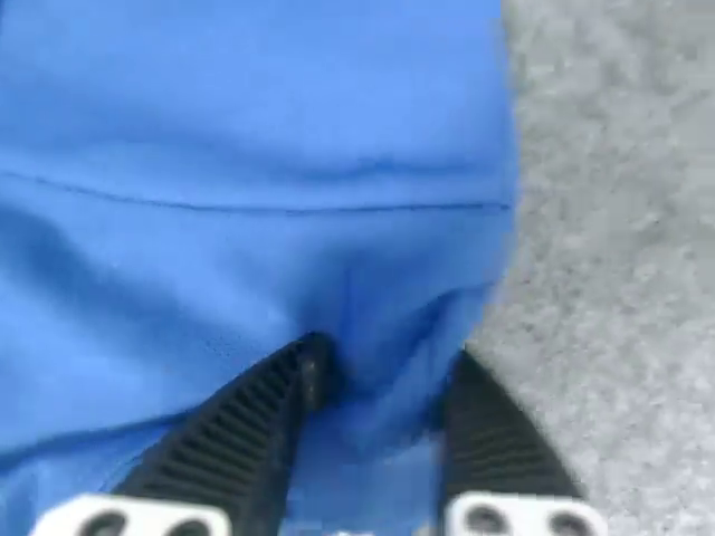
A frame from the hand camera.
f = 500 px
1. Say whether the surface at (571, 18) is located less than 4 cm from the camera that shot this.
no
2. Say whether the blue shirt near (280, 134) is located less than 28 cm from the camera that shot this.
yes
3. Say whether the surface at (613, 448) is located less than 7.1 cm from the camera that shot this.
no
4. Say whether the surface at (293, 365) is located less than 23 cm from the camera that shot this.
yes
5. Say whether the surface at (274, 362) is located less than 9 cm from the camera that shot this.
no
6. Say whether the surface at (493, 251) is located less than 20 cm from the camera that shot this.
yes
